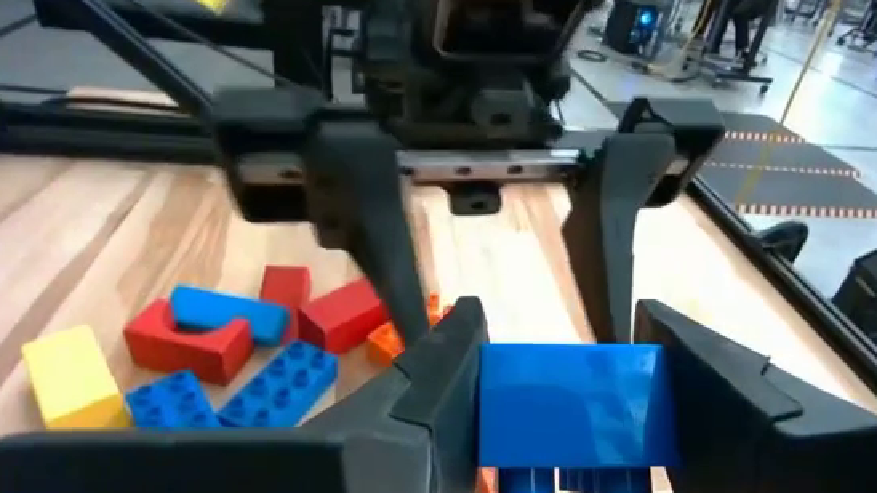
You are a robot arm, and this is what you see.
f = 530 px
Measured only along the gripper's pointing direction, how far away from the fingertips is the yellow block at (x=82, y=404)? Reply in plain English.
11.4 centimeters forward.
In the gripper's own frame, what is the left/right and up/down move toward the yellow block at (x=82, y=404)? Reply in plain English.
Shift it 22.5 centimeters left and 11.4 centimeters down.
Distance from the jaw tips to the red block at (x=213, y=351) along the approach axis? Reply in plain English.
Roughly 15.7 centimeters.
What's the straight-line gap from fingertip to the blue brick at (x=207, y=309)? Reply in plain English.
About 30.3 centimeters straight-line.
From the wrist camera, does the red block at (x=213, y=351) show up left or right of the gripper? Reply in plain English.
Should be left.
Where does the red block at (x=213, y=351) lie vertically with respect to the gripper's line of approach, according to the wrist camera? Reply in plain English.
Looks like 11.2 centimeters down.
